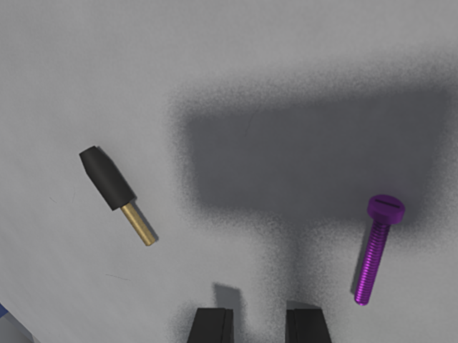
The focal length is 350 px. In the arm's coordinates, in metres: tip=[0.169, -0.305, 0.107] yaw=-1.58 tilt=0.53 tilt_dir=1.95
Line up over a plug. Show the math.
Plug: at (114, 189)
Going straight down, the gripper lands at: (275, 300)
Gap right in the image ≈ -0.059 m
Gap up in the image ≈ 0.028 m
Image right, in the arm's axes = (cos(yaw), sin(yaw)) = (cos(-1.58), sin(-1.58)) = (-0.009, -1.000)
Image up, in the arm's axes = (-sin(yaw), cos(yaw)) = (1.000, -0.009)
Move = gap right * image right + gap up * image up = -0.059 * (-0.009, -1.000) + 0.028 * (1.000, -0.009) = (0.029, 0.059) m
Goal = tip + move = (0.169, -0.305) + (0.029, 0.059) = (0.198, -0.246) m
Distance to move = sqrt(0.029^2 + 0.059^2) = 0.066 m
Lined up before the move (within 0.02 m)? 0.066 >= 0.02, so no
